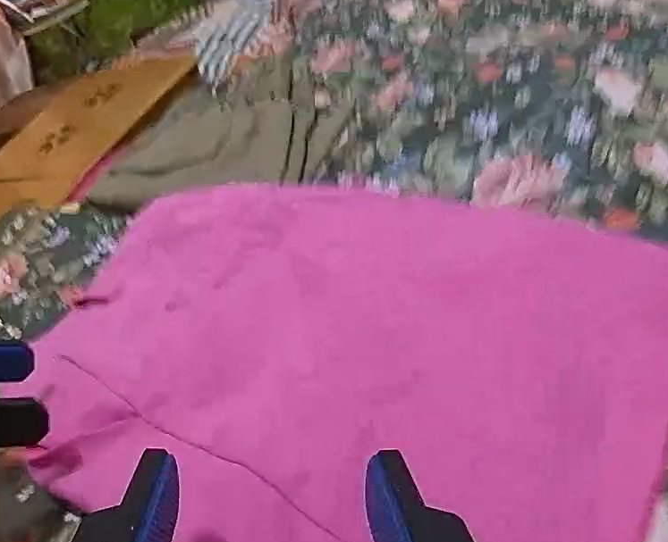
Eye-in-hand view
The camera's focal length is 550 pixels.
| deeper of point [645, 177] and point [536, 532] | point [645, 177] |
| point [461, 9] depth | 604 millimetres |
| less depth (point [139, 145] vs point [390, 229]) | point [390, 229] |
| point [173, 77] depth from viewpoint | 881 millimetres |
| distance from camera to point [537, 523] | 152 millimetres |
